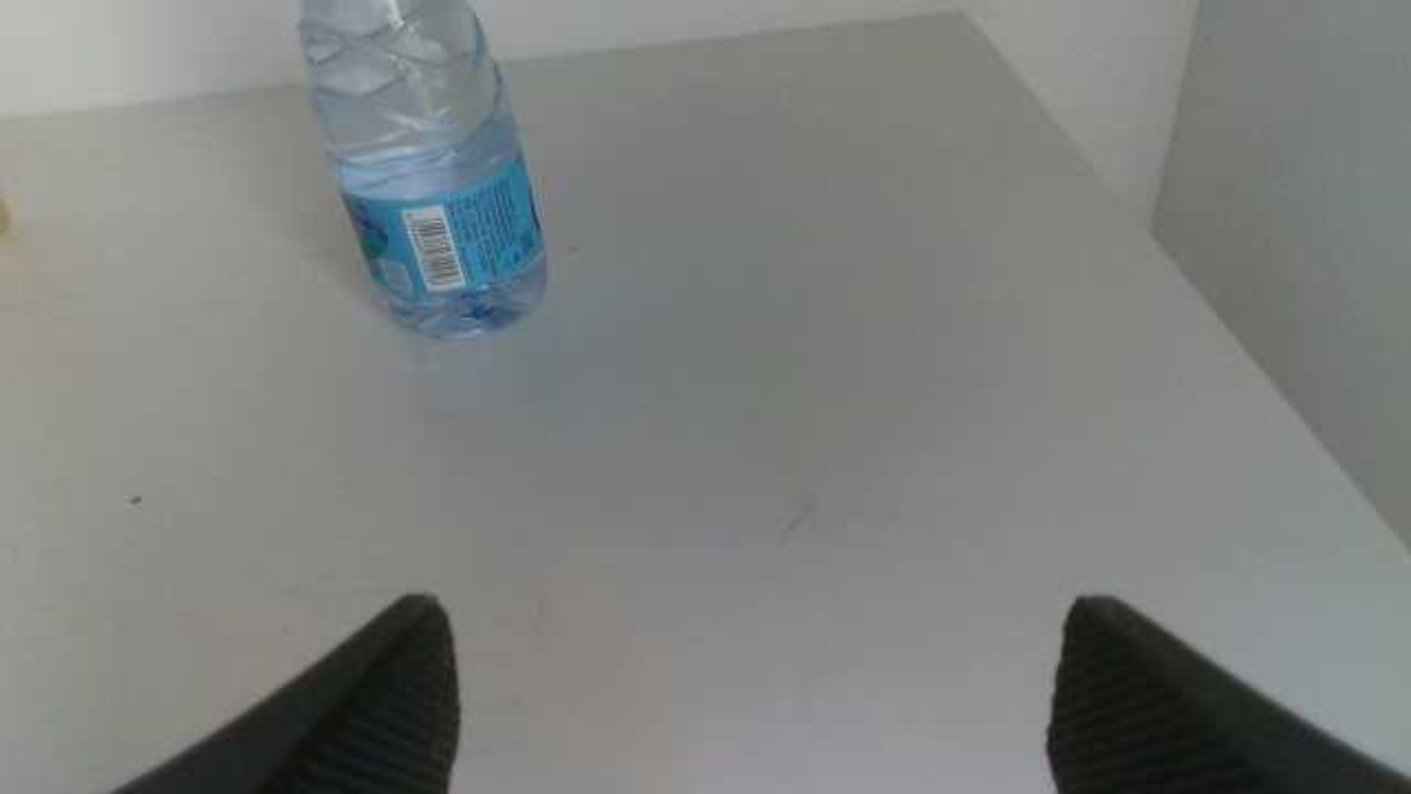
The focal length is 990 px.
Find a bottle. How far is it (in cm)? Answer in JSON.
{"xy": [408, 100], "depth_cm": 32.8}
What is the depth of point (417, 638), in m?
0.104
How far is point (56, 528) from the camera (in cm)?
31.8
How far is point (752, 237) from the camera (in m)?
0.427
